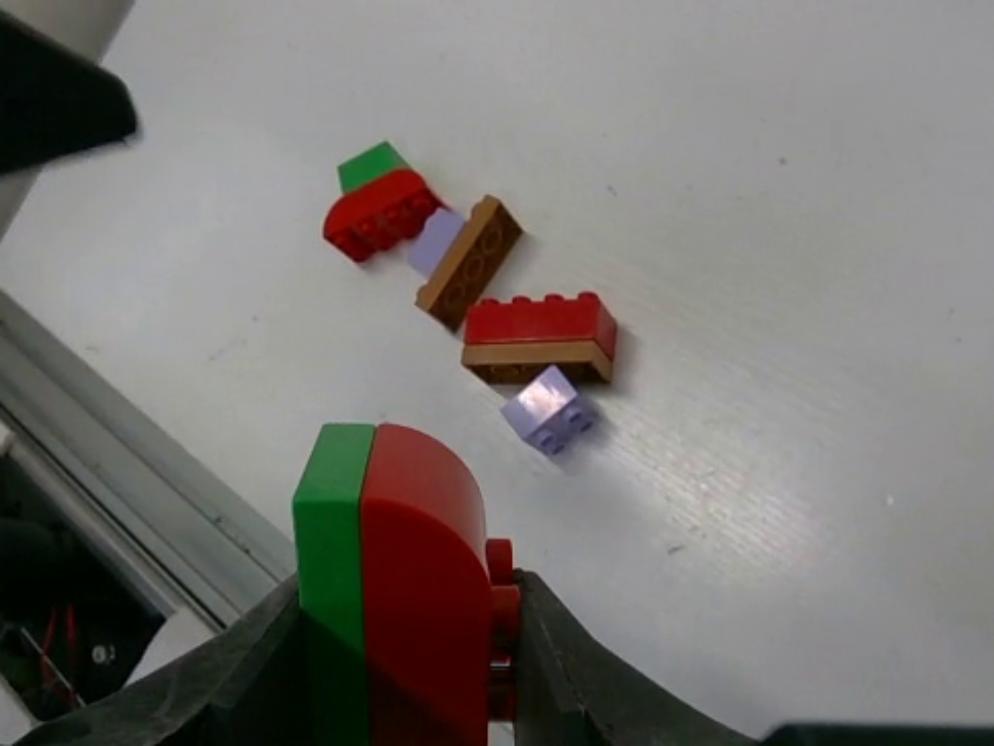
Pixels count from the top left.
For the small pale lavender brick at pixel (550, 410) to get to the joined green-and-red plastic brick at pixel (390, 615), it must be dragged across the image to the left.
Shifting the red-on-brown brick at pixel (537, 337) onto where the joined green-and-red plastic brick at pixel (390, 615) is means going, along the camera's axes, 4.8 centimetres to the left, 8.5 centimetres down and 23.9 centimetres back.
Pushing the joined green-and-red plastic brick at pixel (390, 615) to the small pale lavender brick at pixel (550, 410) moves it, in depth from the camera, farther
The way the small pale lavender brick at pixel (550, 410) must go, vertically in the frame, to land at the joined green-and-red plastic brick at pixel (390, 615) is down.
